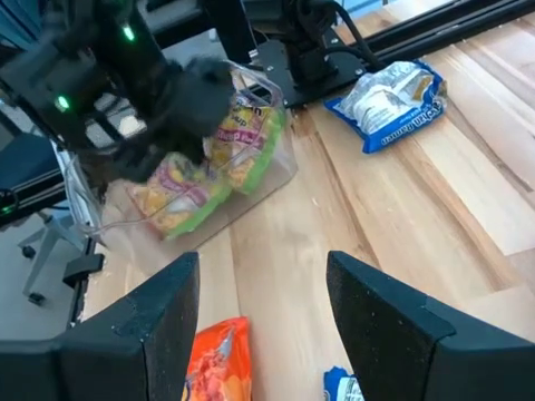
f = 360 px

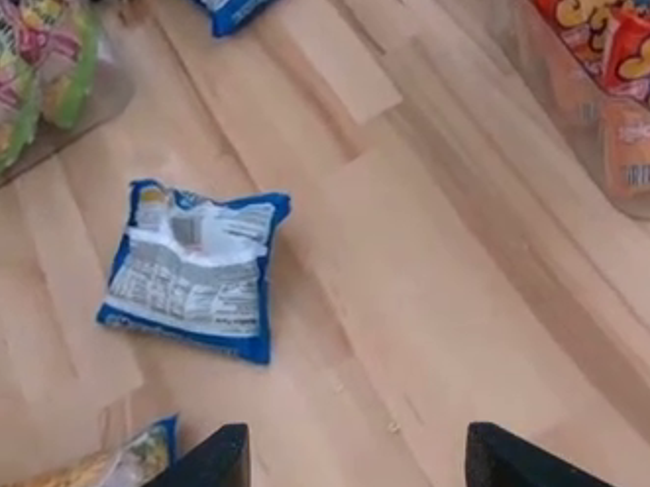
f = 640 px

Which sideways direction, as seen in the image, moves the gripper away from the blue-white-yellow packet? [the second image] Right.
